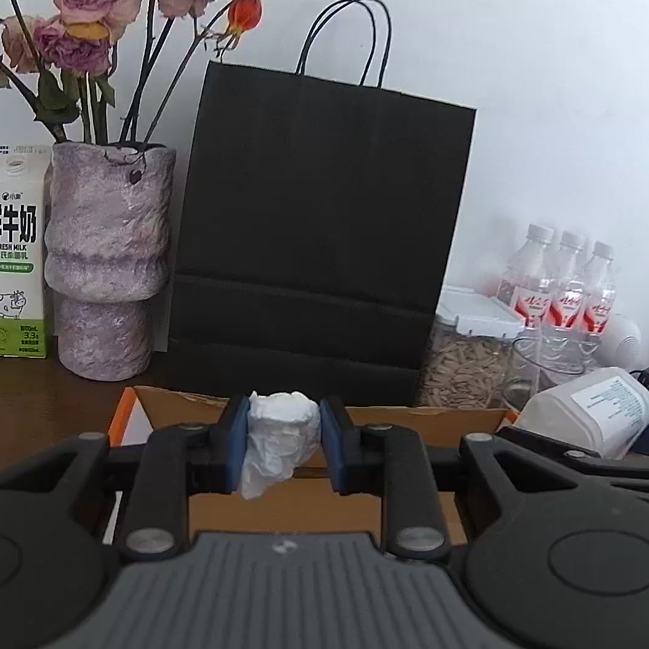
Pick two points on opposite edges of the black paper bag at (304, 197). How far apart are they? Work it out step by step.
Actual size ≈ 24.7 cm
Opposite edges: (187, 180), (455, 221)
Apparent size = √((455 − 187)² + (221 − 180)²) = 271 px
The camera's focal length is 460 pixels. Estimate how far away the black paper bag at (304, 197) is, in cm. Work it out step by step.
Distance = focal length × actual size / apparent size = 460 × 24.7 / 271 = 41.9 cm
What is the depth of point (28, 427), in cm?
35.2
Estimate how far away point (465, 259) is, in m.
0.544
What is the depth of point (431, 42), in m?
0.459
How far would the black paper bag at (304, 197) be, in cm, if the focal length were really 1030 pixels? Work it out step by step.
Distance = focal length × actual size / apparent size = 1030 × 24.7 / 271 = 93.9 cm
